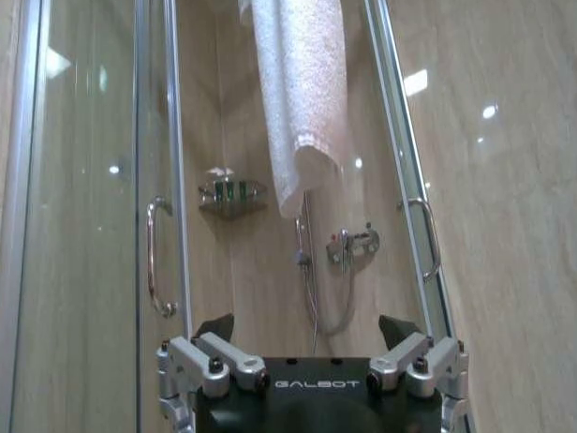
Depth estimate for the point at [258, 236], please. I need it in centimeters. About 138.9 centimeters from the camera.
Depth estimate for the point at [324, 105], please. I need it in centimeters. About 40.6 centimeters from the camera.
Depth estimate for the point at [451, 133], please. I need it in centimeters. About 108.4 centimeters from the camera.
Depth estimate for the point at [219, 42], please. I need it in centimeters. About 170.9 centimeters from the camera.
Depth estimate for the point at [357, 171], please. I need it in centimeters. About 121.9 centimeters from the camera.
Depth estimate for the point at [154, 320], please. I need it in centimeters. About 48.6 centimeters from the camera.
